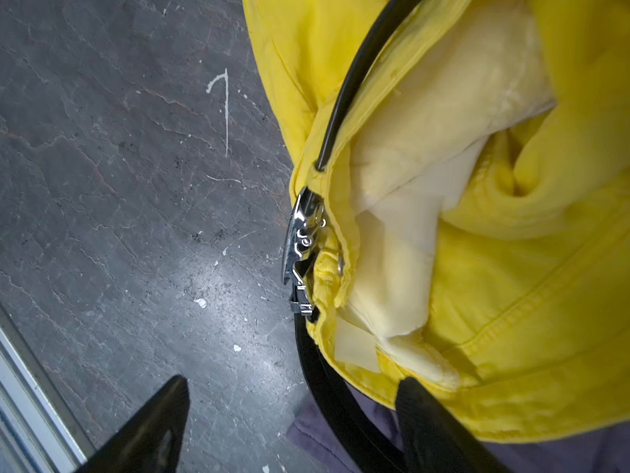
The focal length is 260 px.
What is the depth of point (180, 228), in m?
0.248
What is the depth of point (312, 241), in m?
0.165
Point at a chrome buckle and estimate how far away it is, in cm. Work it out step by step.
Position in the image: (306, 219)
Edge pixels: (294, 313), (310, 190)
Span in pixels = sqrt((310 - 294)^2 + (313 - 190)^2) = 124 px
True span ≈ 8.1 cm
Distance from the camera = focal length * true span / span in pixels = 260 * 8.1 / 124 = 17.0 cm
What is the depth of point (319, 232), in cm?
16.4
